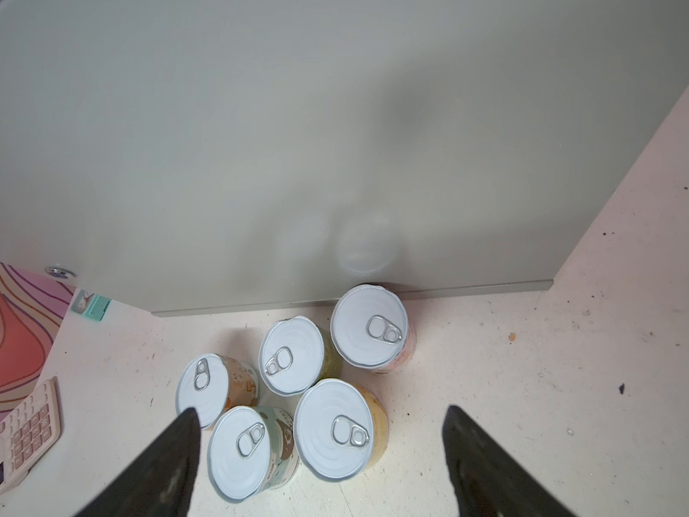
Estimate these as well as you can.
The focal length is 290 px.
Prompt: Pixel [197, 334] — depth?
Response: 41.7 centimetres

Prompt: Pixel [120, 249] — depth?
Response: 24.5 centimetres

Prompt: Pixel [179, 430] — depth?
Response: 7.8 centimetres

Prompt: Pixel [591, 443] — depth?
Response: 24.9 centimetres

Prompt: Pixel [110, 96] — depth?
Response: 11.6 centimetres

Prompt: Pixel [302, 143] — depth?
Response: 14.1 centimetres

